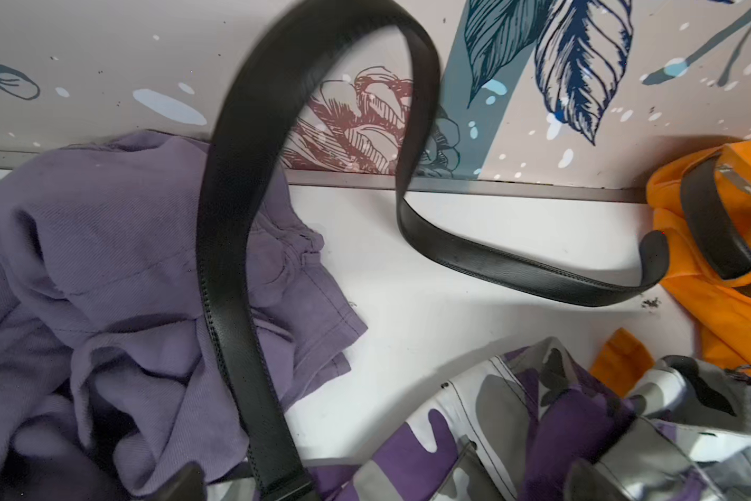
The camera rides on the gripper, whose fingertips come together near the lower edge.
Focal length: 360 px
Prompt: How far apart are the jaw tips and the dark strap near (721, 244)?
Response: About 17.5 in from the dark strap near (721, 244).

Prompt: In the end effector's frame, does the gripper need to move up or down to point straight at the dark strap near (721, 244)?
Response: Move the gripper down.

